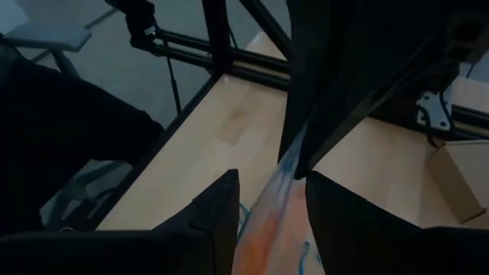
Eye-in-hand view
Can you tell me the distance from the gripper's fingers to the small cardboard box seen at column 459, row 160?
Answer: 37.4 centimetres
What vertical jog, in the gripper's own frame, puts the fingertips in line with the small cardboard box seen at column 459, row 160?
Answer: down by 9.5 centimetres
